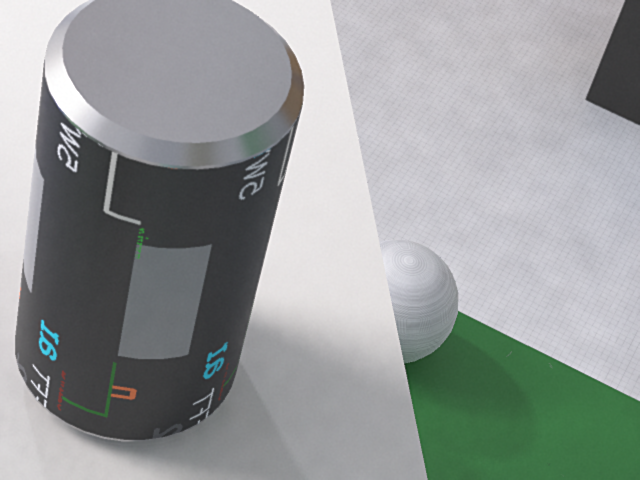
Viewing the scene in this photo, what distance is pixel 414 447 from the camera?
0.556m

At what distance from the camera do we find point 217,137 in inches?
17.87

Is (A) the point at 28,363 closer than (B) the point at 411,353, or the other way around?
(A) the point at 28,363

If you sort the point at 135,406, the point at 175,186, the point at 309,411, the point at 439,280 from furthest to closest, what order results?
the point at 439,280 → the point at 309,411 → the point at 135,406 → the point at 175,186

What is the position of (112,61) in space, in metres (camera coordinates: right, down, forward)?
(-0.052, -0.044, 0.465)

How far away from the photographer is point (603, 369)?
213.7 centimetres

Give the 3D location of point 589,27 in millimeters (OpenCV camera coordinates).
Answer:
(367, -289, 2546)

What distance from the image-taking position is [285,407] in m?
0.557

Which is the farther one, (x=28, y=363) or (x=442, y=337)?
(x=442, y=337)

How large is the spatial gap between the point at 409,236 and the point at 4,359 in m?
1.683

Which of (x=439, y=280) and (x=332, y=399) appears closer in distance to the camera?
(x=332, y=399)

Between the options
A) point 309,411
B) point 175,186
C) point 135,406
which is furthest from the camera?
point 309,411

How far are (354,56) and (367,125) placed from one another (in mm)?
126

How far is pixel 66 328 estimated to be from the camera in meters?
0.505

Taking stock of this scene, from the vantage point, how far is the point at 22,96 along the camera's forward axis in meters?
0.624

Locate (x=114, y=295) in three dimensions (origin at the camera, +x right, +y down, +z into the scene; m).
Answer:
(-0.054, 0.014, 0.488)

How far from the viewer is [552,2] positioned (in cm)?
256.8

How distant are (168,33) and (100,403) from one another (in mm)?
111

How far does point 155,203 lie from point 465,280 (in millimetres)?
1743

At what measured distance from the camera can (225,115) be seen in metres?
0.460

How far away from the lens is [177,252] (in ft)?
1.557

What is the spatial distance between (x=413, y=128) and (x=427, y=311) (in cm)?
153.1

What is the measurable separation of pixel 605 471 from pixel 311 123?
0.283 m
